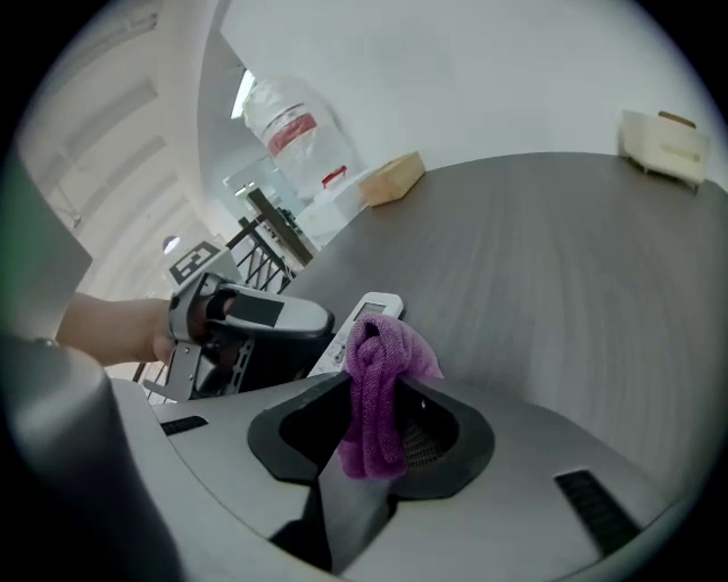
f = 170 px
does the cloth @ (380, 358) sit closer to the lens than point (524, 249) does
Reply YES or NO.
YES
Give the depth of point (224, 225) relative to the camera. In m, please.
roughly 2.970 m
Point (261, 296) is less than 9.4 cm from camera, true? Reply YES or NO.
NO
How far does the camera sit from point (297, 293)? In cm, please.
roughly 33.6 cm
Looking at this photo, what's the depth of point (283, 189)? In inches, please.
roughly 134.6 in
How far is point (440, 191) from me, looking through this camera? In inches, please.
roughly 13.4 in
